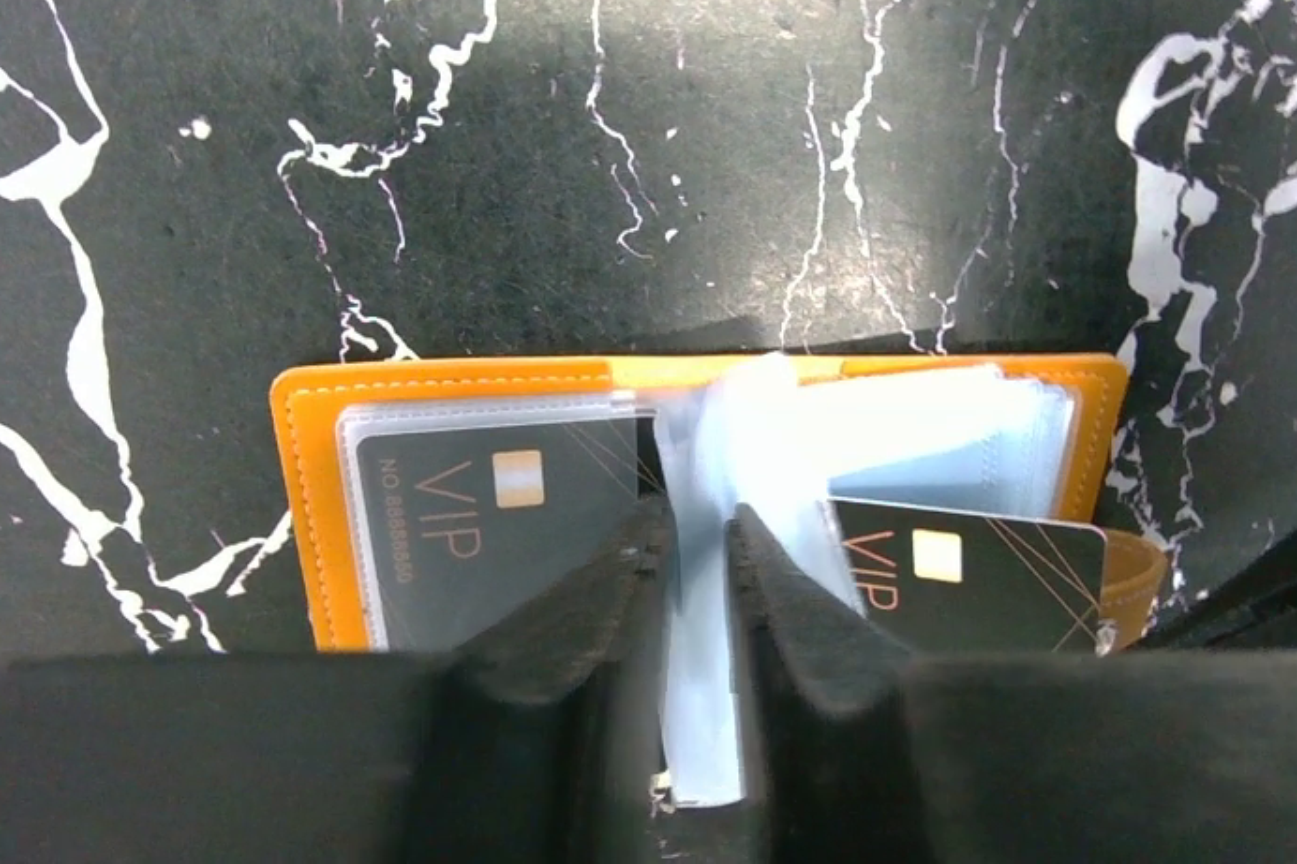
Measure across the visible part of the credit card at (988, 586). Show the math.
Physical size ~ 4.1 cm
Edges: (853, 572), (1097, 598)
Size in the image = sqrt((1097 - 853)**2 + (598 - 572)**2) = 245 px
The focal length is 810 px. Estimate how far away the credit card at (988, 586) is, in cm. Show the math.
Depth = focal length * physical size / size in the image = 810 * 4.1 / 245 = 13.6 cm
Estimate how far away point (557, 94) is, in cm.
13.0
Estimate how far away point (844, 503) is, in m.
0.148
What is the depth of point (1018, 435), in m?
0.154
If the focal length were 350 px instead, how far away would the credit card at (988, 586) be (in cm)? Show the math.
Depth = focal length * physical size / size in the image = 350 * 4.1 / 245 = 5.9 cm
